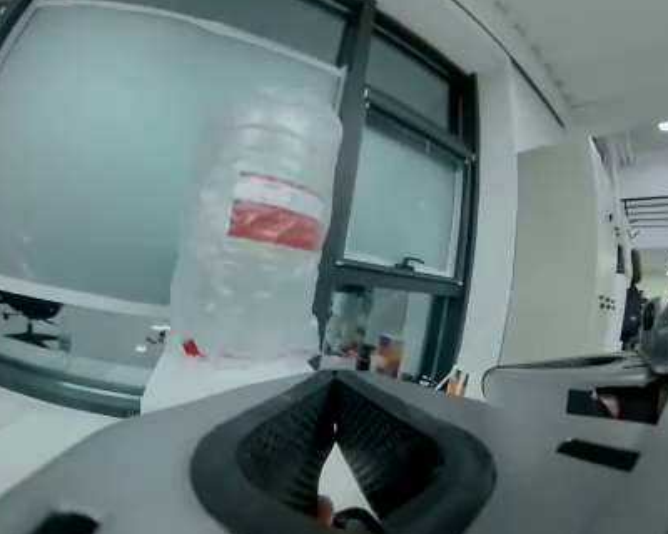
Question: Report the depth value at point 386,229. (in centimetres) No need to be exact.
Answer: 121 centimetres

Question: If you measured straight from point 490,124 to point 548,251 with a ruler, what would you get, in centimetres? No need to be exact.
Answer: 89 centimetres

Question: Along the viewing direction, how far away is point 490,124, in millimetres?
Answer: 1318 millimetres

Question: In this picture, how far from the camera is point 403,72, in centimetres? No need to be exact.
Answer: 131 centimetres

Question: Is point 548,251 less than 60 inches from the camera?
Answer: yes

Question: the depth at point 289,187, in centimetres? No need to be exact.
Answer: 36 centimetres

